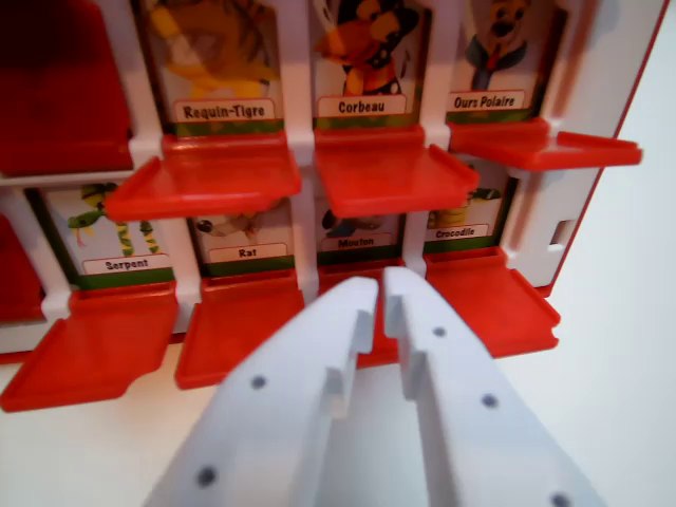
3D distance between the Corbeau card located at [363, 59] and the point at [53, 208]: 0.080 metres
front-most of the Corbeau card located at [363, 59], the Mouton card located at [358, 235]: the Corbeau card
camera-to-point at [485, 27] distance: 0.080 metres
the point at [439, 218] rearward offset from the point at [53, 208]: 0.022 metres
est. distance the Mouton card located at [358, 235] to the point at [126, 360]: 0.064 metres
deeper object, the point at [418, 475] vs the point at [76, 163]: the point at [418, 475]
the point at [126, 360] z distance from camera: 0.077 metres
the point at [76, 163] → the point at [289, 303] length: 0.055 metres
